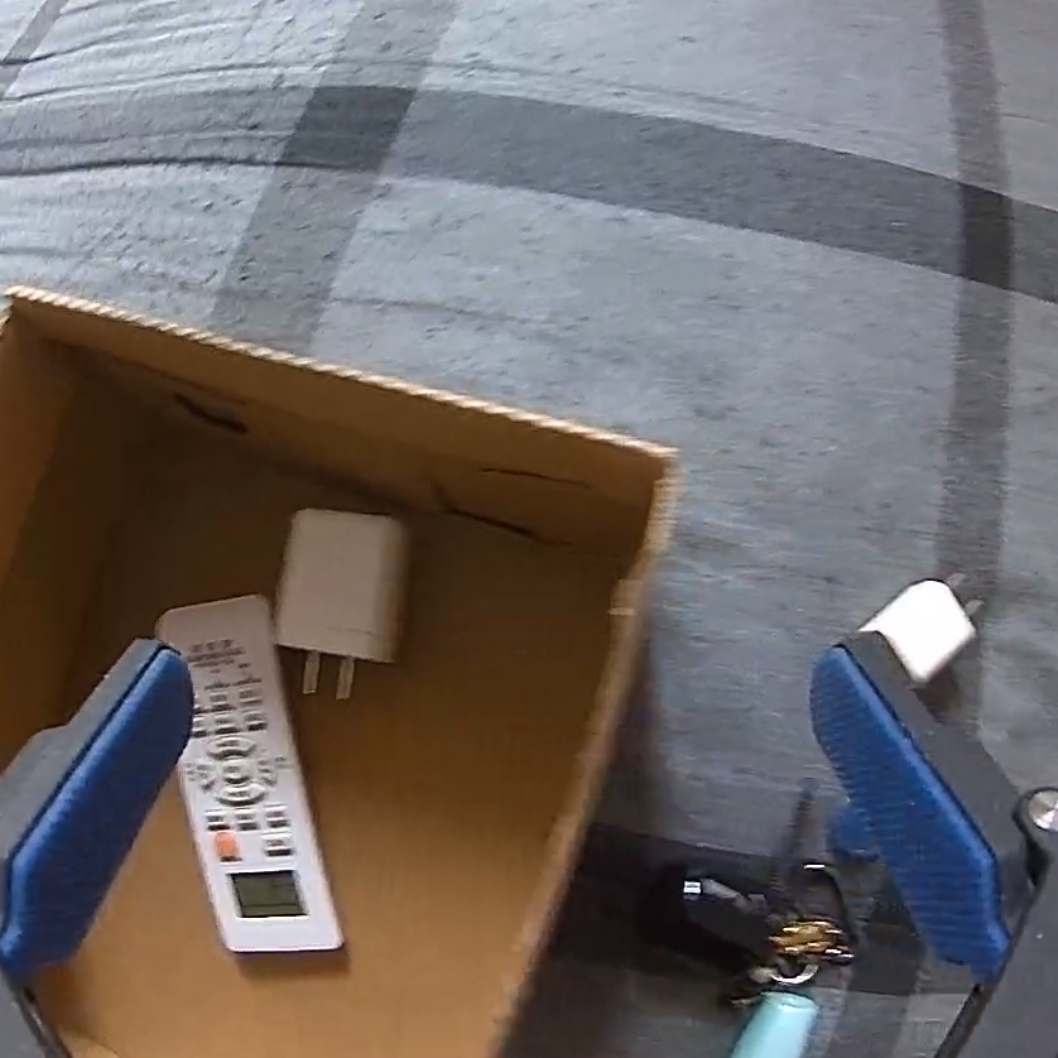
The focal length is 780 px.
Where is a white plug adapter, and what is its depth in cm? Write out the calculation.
Location: (342, 588)
Endpoints: (335, 658), (350, 511)
Apparent size = sqrt((350 - 335)**2 + (658 - 511)**2) = 148 px
Physical size ~ 5.2 cm
Distance = focal length * physical size / apparent size = 780 * 5.2 / 148 = 27.4 cm
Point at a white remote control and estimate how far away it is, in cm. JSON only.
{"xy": [251, 769], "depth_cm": 24.6}
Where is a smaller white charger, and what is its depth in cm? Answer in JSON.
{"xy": [921, 626], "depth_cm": 24.0}
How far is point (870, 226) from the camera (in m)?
0.311
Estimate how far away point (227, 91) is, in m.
0.378
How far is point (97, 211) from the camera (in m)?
0.368
